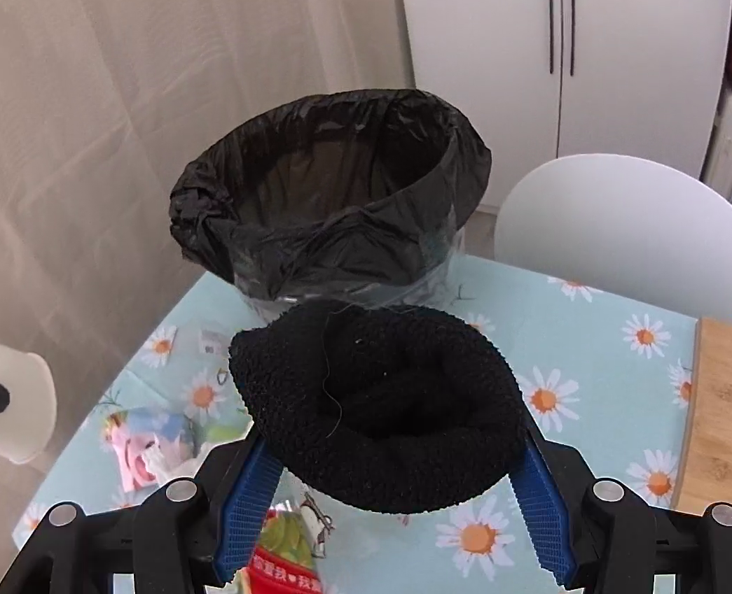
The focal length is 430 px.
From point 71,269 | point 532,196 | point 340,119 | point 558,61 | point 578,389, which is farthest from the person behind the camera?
point 558,61

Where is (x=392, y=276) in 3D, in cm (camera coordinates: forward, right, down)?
(31.7, 1.9, -1.5)

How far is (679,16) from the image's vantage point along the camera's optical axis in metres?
0.726

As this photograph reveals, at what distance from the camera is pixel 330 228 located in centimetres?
27.1

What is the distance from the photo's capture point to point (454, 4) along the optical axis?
105.9 cm

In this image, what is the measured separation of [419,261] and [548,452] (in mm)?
242

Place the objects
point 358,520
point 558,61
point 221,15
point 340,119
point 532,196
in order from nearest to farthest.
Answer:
1. point 358,520
2. point 340,119
3. point 532,196
4. point 221,15
5. point 558,61

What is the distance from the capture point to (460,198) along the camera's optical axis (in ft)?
1.085

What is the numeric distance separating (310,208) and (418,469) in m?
0.449

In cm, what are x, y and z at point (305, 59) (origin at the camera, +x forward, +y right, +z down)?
(87.5, -14.3, -54.1)

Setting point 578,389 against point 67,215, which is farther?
point 67,215

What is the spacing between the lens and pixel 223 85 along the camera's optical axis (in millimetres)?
717

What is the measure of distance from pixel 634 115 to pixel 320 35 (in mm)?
917

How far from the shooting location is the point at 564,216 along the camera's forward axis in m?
0.503

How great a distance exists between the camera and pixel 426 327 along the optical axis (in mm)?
106

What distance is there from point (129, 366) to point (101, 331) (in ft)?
0.740

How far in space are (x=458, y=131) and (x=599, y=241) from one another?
0.280 m

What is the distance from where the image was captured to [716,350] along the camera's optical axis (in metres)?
0.313

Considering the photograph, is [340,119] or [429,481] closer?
[429,481]

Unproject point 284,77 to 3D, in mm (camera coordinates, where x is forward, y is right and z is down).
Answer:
(841, -183, -476)

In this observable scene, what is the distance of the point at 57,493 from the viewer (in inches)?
14.42

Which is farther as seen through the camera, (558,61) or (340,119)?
(558,61)

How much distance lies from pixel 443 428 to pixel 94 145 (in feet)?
2.212
